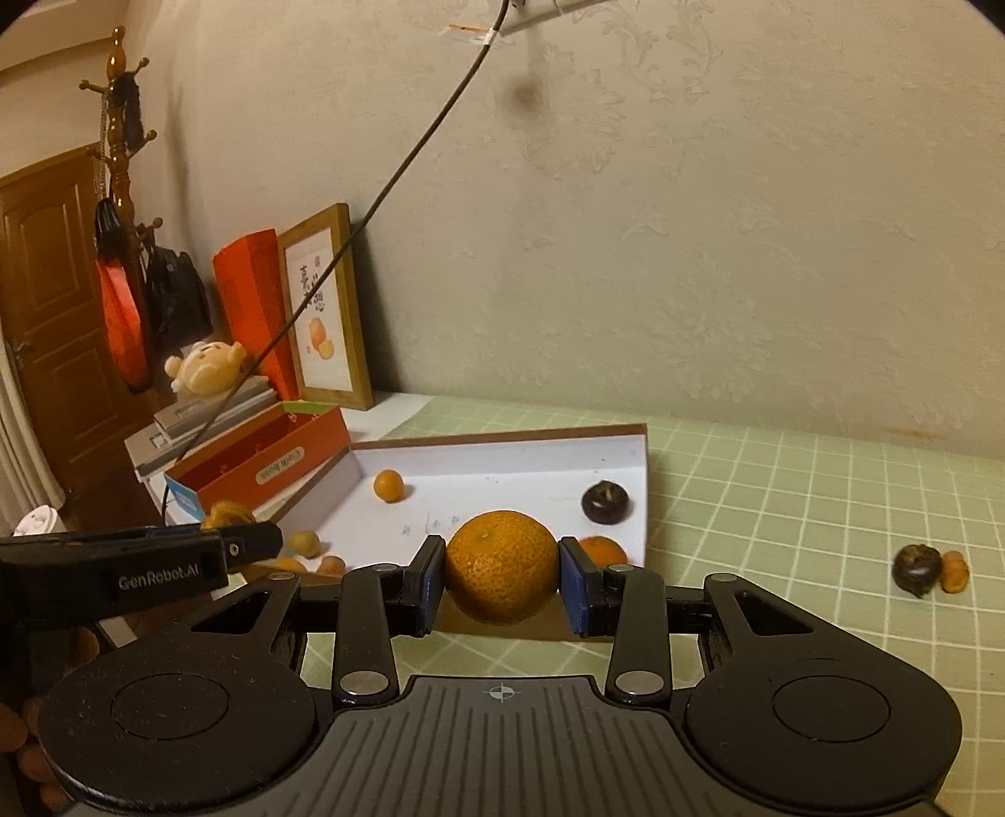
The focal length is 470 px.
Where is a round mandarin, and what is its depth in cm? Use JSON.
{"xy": [502, 566], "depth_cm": 11.6}
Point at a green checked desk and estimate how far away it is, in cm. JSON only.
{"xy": [786, 503], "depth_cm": 33.1}
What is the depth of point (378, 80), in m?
0.527
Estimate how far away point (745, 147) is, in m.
0.339
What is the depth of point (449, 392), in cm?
74.0
